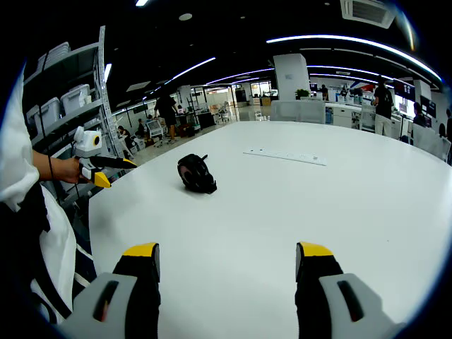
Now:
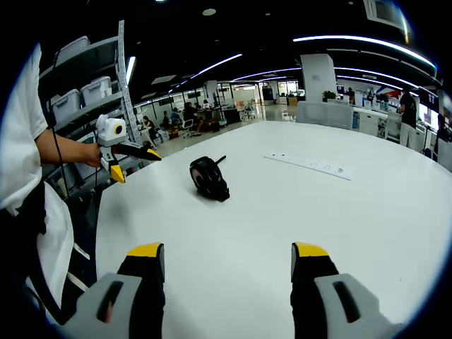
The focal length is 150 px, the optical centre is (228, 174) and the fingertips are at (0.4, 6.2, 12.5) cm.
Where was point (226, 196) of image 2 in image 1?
[214, 188]
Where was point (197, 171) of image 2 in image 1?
[185, 167]
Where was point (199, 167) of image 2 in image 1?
[187, 163]
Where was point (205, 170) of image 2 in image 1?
[193, 165]
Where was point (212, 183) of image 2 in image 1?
[201, 177]
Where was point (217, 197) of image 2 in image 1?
[206, 190]
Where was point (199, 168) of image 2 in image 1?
[187, 164]
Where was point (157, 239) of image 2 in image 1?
[152, 239]
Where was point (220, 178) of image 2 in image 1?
[207, 172]
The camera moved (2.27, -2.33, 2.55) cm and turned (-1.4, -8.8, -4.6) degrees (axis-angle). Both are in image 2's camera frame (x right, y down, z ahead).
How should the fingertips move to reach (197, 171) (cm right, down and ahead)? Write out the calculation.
In image 1: (185, 167)
Lens distortion: too large to triangulate
Depth by eye ≈ 32.6 cm
Right of the camera ≈ -6.9 cm
Down from the camera ≈ -0.7 cm
Offset = (right, down, depth) − fingertips = (-6.9, -0.7, 32.6) − (0.4, 6.2, 12.5) = (-7.3, -6.9, 20.1) cm
Between the fingers? no
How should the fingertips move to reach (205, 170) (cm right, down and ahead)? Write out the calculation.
In image 1: (193, 165)
Lens distortion: too large to triangulate
Depth by eye ≈ 31.2 cm
Right of the camera = (x − centre x) × depth / focal length = (205 − 228) × 31.2 / 150 = -4.8 cm
Down from the camera = (y − centre y) × depth / focal length = (170 − 174) × 31.2 / 150 = -0.8 cm
Offset = (right, down, depth) − fingertips = (-4.8, -0.8, 31.2) − (0.4, 6.2, 12.5) = (-5.2, -7.0, 18.7) cm
Between the fingers? no
